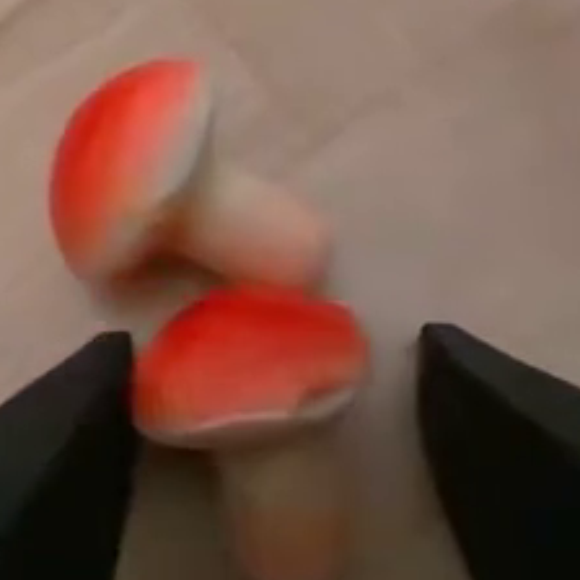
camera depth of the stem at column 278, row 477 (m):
0.10
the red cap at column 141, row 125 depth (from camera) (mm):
93
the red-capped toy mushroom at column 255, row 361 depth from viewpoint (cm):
9
